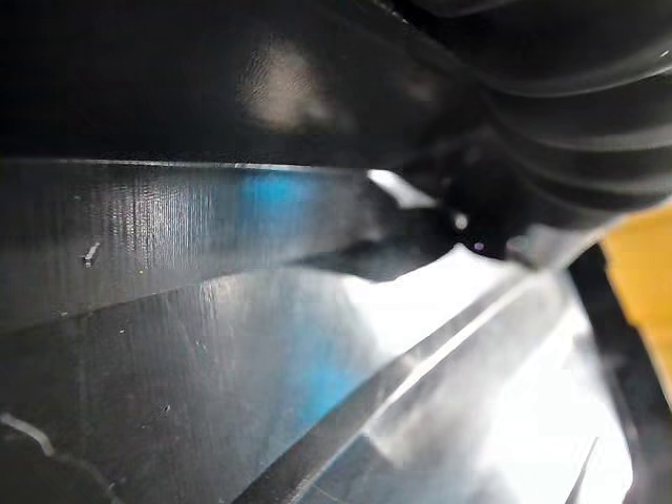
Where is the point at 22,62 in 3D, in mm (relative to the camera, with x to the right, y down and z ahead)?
(-39, -24, 37)

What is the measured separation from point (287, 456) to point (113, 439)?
0.041 meters

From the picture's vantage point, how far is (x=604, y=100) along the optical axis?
2.42 inches

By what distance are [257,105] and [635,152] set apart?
0.080 m

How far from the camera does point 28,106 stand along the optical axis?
0.142ft

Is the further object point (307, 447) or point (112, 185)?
point (307, 447)

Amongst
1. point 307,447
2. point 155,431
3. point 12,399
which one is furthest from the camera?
point 307,447

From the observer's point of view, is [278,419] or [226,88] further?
[278,419]

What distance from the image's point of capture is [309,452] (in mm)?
87

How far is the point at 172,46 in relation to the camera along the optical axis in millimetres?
52

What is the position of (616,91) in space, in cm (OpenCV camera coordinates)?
(4.9, -3.1, 5.9)

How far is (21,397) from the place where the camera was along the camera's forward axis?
0.052 m

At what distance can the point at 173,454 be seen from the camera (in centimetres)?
7.0

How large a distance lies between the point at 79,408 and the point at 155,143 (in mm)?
53

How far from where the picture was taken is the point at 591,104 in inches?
2.51

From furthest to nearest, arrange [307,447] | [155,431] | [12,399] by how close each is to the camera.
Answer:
[307,447], [155,431], [12,399]

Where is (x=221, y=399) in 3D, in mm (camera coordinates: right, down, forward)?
(-31, 34, 78)

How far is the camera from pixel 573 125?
6.9 centimetres

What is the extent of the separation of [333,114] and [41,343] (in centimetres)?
7.4

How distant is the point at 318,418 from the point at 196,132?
0.258 feet

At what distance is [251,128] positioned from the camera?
0.242ft

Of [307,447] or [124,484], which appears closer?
[124,484]

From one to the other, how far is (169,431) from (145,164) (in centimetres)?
5.8
